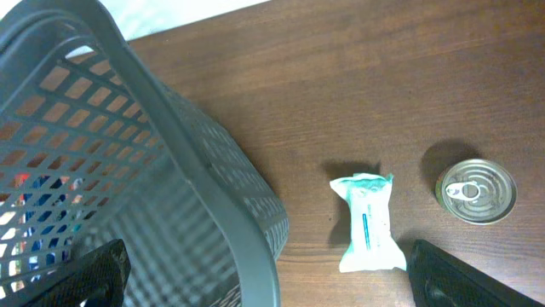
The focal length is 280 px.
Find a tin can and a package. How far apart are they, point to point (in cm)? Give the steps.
Tin can: pixel (475, 187), depth ≈ 32.2 cm
Package: pixel (373, 252), depth ≈ 34.3 cm
Difference across the image ≈ 14.1 cm
Depth difference = 34.3 − 32.2 = 2.1 cm
Straight-line distance = √(difference across the image² + depth difference²) = √(14.1² + 2.1²) = 14.3 cm
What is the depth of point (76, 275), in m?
0.069
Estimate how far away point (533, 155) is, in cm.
33.5
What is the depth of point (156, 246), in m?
0.443
